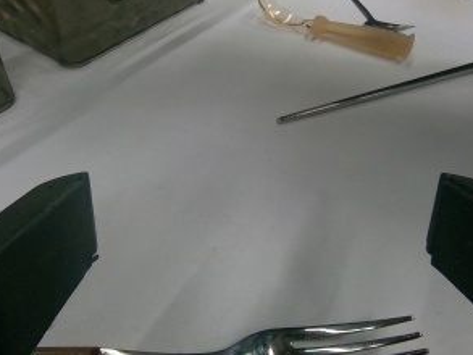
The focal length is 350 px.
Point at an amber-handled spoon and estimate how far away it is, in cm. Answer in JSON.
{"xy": [386, 44], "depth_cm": 26.9}
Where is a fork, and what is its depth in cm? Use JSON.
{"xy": [270, 338], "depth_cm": 12.2}
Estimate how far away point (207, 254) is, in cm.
14.3
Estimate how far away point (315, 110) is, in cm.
21.5
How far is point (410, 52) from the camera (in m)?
0.285
